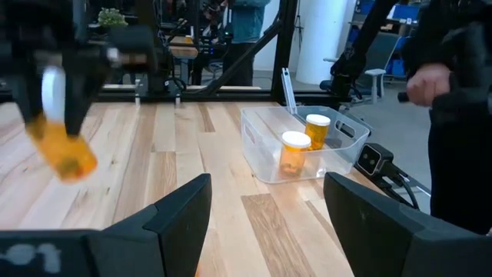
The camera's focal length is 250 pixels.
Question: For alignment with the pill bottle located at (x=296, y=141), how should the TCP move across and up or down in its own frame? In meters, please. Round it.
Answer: 0.06 right / 0.08 down

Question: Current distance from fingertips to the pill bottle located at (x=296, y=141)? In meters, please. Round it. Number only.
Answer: 0.28

